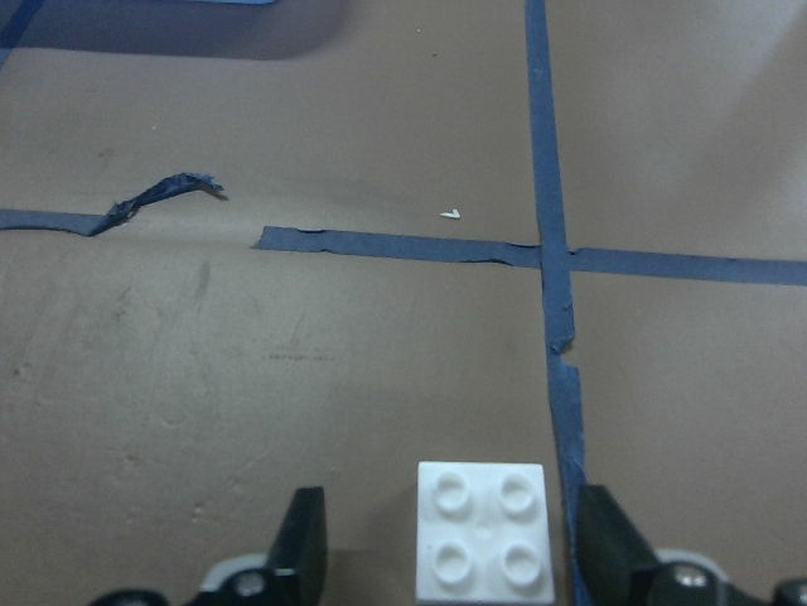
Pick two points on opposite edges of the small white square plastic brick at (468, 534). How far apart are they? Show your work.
Real size ≈ 3.1 cm
Edge pixels: (418, 534), (547, 534)
Apparent size = 547 − 418 = 129 px
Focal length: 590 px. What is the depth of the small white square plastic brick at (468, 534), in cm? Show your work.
Depth = focal length × real size / apparent size = 590 × 3.1 / 129 = 14.2 cm
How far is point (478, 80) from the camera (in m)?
0.25
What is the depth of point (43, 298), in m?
0.20
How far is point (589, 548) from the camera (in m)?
0.14
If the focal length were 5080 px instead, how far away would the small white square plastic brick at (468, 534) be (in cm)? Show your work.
Depth = focal length × real size / apparent size = 5080 × 3.1 / 129 = 122.1 cm
